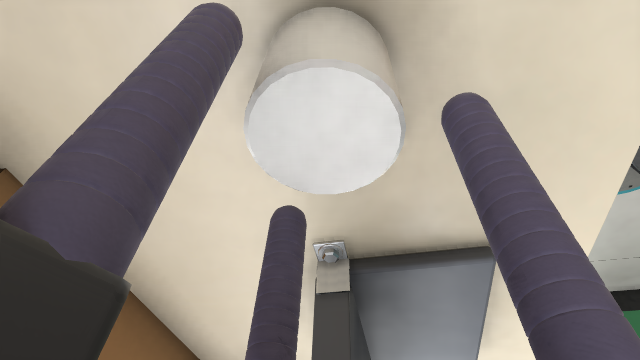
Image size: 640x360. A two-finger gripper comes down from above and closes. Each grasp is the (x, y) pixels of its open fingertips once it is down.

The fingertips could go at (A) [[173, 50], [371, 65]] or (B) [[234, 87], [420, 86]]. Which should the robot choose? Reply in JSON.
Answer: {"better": "B", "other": "finger_hits_object"}

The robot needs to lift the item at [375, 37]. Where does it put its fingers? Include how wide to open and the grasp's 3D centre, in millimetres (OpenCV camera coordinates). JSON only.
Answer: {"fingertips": [[231, 92], [422, 100]], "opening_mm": 82, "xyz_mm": [3, -36, 154]}

